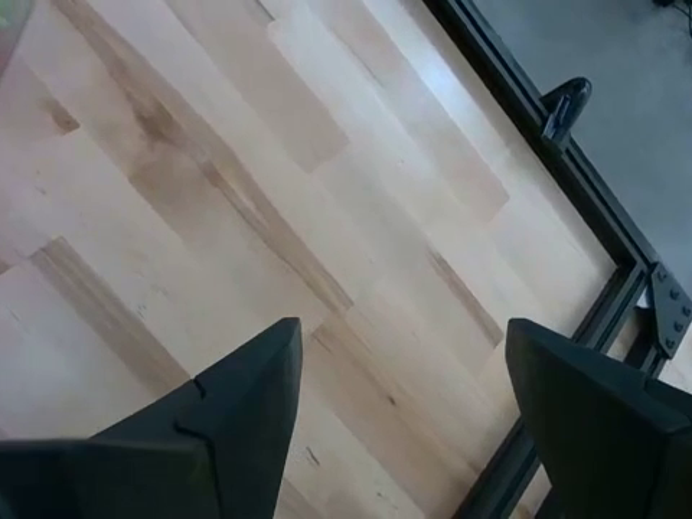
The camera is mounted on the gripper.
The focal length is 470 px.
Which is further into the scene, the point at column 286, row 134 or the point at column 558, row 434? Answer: point at column 286, row 134
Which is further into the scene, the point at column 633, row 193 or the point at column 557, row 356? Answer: point at column 633, row 193
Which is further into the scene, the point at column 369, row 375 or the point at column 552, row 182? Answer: point at column 552, row 182
